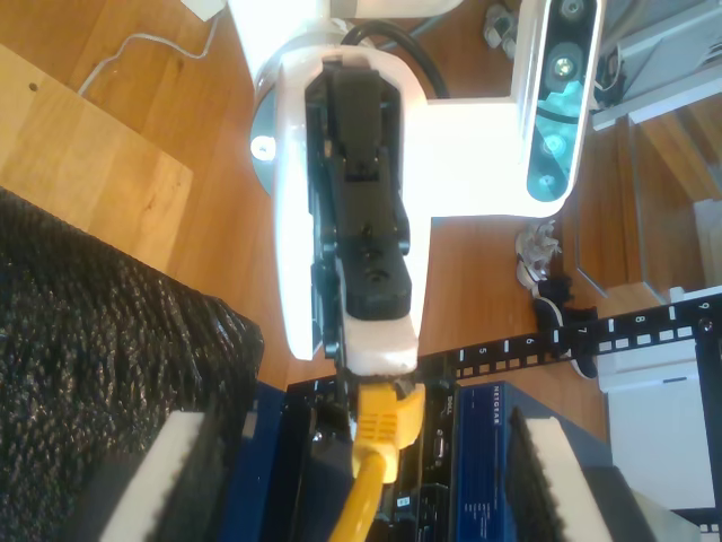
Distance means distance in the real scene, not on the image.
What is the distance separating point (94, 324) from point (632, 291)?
9.308 ft

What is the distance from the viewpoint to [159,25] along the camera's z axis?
183.8 centimetres

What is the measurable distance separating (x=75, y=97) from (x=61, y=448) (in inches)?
13.66

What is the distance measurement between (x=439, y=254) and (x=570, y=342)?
1.938 m

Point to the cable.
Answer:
(375, 464)

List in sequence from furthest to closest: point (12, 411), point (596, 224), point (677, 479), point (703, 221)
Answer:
1. point (703, 221)
2. point (596, 224)
3. point (677, 479)
4. point (12, 411)

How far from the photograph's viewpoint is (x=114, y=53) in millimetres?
1701

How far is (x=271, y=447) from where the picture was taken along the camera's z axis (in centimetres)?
69.5

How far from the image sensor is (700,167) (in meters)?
3.689

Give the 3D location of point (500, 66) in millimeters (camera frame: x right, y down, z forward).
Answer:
(612, -945, 3230)

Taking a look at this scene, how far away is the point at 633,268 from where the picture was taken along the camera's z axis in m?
3.004

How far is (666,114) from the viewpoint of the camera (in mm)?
3617

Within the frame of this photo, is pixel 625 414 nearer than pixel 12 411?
No

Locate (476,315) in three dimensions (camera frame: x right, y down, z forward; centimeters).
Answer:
(40.2, 17.8, 257.6)

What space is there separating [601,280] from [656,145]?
1.088 metres

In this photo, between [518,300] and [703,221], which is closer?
[518,300]

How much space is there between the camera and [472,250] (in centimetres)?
266.2

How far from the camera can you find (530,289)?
293.6 cm
